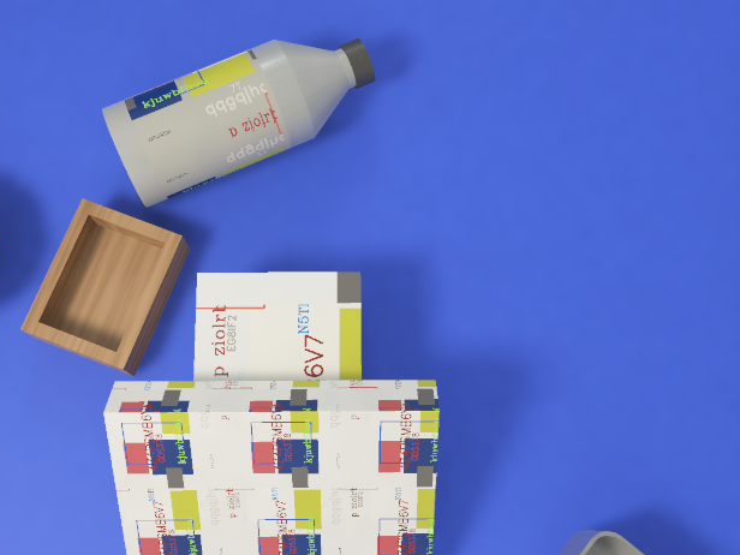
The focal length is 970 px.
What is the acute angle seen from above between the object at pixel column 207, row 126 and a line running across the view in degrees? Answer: Approximately 24°.
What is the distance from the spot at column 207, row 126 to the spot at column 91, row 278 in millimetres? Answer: Approximately 128mm.
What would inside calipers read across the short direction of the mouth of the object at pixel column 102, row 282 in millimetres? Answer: Approximately 53mm.
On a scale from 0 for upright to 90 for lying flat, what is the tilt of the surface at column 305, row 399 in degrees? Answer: Approximately 43°.
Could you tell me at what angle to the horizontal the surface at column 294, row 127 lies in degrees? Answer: Approximately 66°.
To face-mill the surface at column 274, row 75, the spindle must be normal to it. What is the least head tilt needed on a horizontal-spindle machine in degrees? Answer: Approximately 88°.
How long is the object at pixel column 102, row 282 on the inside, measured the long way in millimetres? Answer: Approximately 75mm.
